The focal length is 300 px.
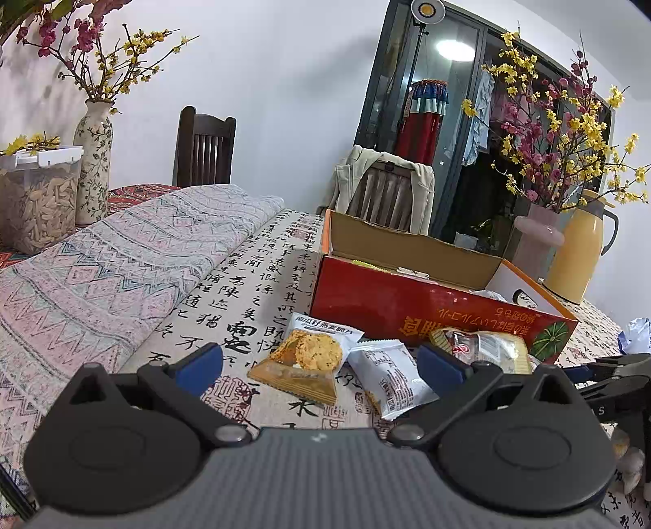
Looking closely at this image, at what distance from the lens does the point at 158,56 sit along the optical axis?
535 mm

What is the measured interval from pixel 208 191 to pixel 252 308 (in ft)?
1.37

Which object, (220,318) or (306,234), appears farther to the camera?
(306,234)

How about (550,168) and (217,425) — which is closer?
(217,425)

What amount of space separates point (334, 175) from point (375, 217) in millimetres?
294

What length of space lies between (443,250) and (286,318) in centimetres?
31.1

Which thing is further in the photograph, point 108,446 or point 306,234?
point 306,234

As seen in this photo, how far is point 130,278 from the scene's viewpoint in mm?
265

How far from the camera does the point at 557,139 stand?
521 mm

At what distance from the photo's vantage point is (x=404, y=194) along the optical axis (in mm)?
1439

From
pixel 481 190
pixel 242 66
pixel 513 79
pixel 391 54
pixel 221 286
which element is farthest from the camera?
pixel 481 190

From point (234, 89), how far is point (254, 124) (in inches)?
16.41

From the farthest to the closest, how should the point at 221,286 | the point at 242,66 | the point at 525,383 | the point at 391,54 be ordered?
the point at 391,54, the point at 242,66, the point at 221,286, the point at 525,383

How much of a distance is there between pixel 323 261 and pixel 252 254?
18.8cm

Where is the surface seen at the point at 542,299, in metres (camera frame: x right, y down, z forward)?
(0.315, 0.042, 0.349)

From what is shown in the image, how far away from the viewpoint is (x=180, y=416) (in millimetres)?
65

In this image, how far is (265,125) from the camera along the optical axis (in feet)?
5.64

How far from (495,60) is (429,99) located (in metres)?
1.21

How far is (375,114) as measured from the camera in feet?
6.23

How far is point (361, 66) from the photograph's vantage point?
5.635 feet

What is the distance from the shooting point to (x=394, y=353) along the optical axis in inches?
8.99

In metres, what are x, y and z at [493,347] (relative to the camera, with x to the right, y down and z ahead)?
(0.148, 0.067, 0.226)

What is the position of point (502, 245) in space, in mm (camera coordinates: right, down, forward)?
(2307, -309, 3385)
